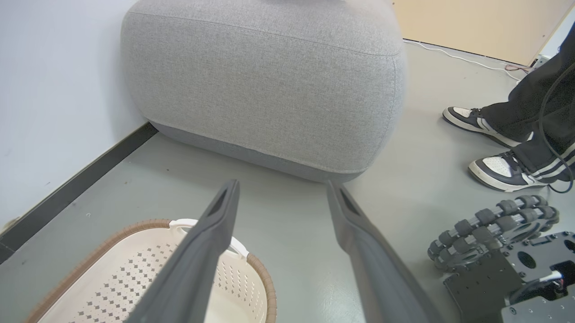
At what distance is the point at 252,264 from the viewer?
0.245m

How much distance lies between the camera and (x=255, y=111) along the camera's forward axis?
1.267ft

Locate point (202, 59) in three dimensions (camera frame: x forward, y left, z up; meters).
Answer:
(0.361, 0.136, 0.160)

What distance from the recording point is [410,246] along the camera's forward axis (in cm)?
44.9

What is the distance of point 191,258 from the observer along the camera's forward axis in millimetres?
63

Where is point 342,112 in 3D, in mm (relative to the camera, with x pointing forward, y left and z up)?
(343, -88, 68)

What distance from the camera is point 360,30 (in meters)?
0.325

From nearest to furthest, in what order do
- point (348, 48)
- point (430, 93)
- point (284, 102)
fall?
1. point (348, 48)
2. point (284, 102)
3. point (430, 93)

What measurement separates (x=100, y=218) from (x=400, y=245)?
618 mm

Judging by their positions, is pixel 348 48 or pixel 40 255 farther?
pixel 40 255

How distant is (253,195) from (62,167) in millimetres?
392

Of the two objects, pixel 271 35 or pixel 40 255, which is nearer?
pixel 271 35

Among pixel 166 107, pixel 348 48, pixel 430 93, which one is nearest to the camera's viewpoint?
pixel 348 48

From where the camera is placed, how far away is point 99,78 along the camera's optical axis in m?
0.443

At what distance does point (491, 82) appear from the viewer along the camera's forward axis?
1.209m

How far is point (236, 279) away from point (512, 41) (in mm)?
2228

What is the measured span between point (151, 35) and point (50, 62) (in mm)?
178

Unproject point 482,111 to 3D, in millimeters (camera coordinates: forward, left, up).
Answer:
(764, -708, 162)

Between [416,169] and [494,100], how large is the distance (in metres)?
0.817

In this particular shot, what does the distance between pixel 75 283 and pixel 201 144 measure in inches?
13.63

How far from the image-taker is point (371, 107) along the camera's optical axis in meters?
0.335

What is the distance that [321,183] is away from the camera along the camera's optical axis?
21.61 inches

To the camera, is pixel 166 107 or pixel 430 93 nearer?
pixel 166 107
